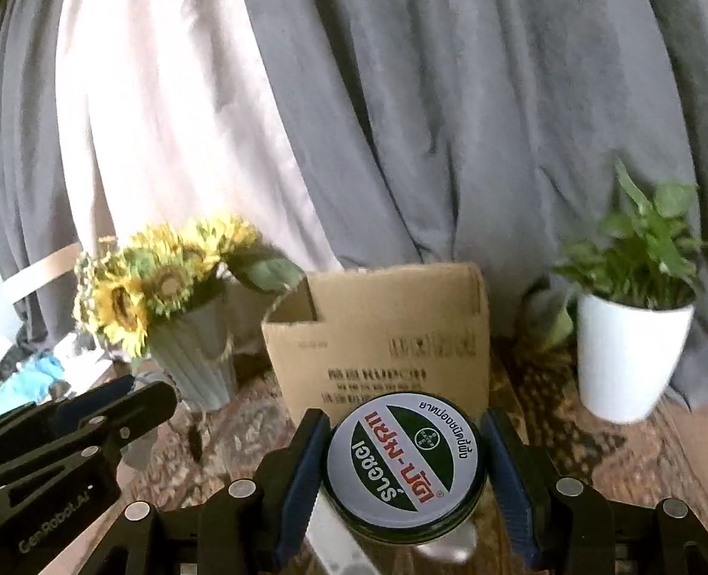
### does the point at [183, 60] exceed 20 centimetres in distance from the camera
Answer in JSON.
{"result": true}

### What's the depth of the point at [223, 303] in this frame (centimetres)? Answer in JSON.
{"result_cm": 48.1}

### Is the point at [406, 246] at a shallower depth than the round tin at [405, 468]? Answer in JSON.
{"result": false}

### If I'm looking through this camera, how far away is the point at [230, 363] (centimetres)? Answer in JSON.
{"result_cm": 50.4}

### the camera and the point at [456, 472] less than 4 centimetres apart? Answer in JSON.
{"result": false}

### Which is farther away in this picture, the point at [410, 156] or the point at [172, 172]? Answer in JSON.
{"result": "point at [172, 172]"}

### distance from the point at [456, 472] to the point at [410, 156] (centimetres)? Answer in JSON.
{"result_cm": 40.8}

